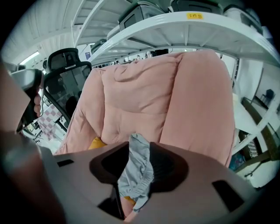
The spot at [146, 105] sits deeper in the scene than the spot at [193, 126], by 10.1 cm.
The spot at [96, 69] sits 33.9 cm from the camera.
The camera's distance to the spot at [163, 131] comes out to 20.6 cm.
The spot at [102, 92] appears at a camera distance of 34.5 cm.
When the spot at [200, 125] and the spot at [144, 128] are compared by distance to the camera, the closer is the spot at [200, 125].
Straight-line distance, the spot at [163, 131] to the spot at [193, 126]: 9.8 cm.
